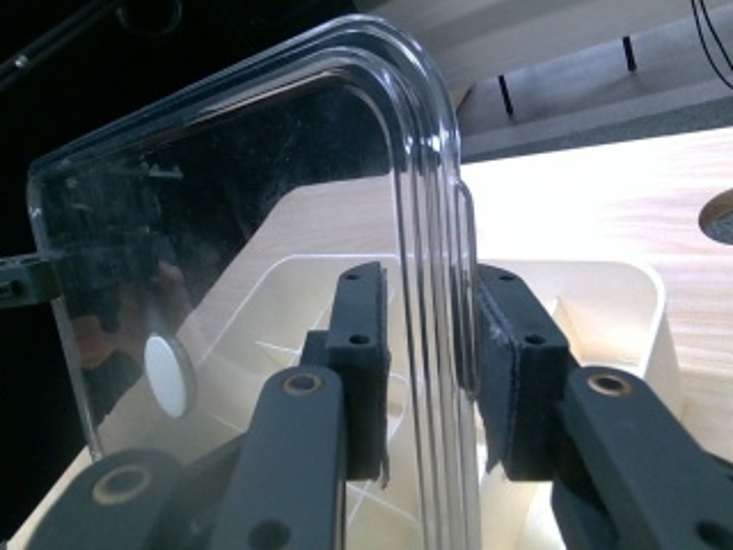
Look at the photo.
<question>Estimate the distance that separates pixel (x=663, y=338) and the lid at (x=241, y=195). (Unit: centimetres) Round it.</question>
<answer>17</answer>
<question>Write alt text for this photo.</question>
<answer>A dark two-fingered gripper holds a transparent lid upright by its edge above a cream divided container on a wooden table.</answer>
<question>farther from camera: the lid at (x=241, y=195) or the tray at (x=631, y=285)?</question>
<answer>tray</answer>
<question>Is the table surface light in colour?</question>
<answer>Yes, the table has a light wood-look surface.</answer>
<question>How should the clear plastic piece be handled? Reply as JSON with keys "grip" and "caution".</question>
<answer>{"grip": "hold it gently by the rim", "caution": "avoid squeezing hard, as it may crack or scratch"}</answer>
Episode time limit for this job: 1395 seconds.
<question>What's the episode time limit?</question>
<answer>1395 seconds</answer>
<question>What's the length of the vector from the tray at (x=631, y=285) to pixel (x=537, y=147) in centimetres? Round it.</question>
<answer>150</answer>
